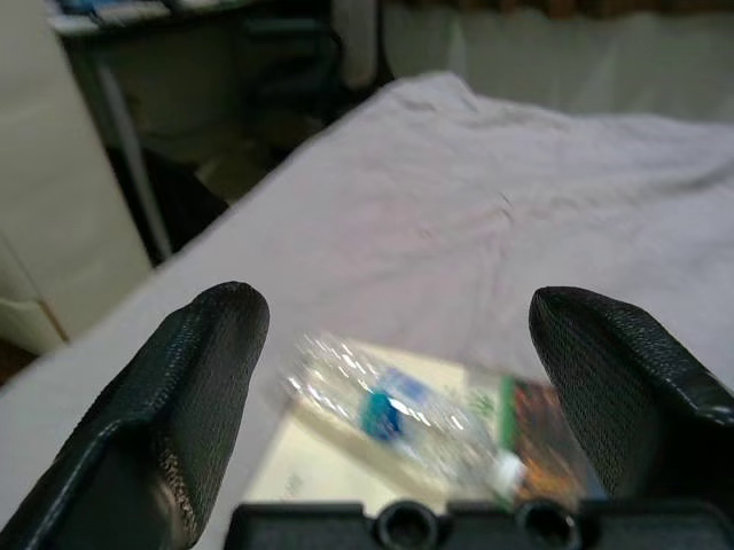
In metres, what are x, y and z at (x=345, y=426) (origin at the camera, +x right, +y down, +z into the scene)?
(-0.016, 0.127, 0.378)

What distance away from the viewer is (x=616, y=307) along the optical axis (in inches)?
3.12

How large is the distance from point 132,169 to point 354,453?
101.9 centimetres

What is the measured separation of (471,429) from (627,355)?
327 mm

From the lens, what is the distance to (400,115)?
0.927 m

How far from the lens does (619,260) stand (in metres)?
0.558

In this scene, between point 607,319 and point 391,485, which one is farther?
point 391,485

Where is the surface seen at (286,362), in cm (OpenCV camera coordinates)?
(-7.4, 8.6, 43.7)

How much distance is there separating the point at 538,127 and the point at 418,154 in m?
0.254

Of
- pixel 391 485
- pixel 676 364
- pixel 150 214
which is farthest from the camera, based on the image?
pixel 150 214

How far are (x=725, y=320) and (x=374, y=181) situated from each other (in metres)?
0.477

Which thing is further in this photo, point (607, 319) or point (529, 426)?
point (529, 426)

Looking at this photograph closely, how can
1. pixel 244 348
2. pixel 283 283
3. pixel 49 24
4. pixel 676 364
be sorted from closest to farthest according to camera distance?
pixel 676 364
pixel 244 348
pixel 283 283
pixel 49 24

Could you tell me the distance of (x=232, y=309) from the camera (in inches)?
3.34

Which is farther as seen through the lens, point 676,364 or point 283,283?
point 283,283

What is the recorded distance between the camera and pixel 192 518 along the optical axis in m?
0.068

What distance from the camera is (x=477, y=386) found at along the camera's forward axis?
1.359 feet

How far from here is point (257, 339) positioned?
10.2 centimetres

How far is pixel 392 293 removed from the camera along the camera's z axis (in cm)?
51.3

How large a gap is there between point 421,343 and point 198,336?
39.5 centimetres

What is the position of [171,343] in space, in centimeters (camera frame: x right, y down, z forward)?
(-3.0, 1.1, 7.1)

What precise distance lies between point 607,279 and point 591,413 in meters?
0.511

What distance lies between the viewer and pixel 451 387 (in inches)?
16.28
